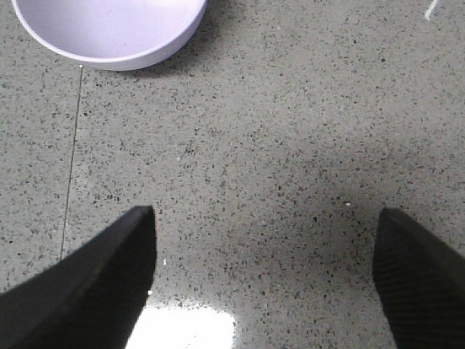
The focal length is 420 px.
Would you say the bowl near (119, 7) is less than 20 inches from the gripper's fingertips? Yep
